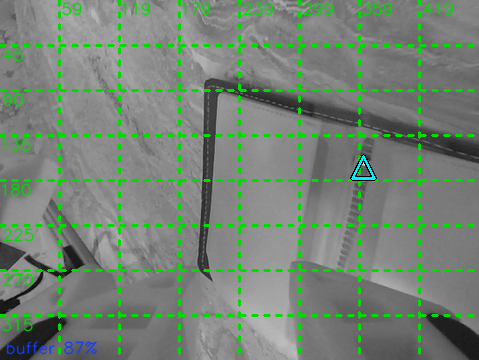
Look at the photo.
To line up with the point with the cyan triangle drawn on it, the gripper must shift right.
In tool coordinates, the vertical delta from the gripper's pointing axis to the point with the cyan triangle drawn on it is 0.02 meters up.
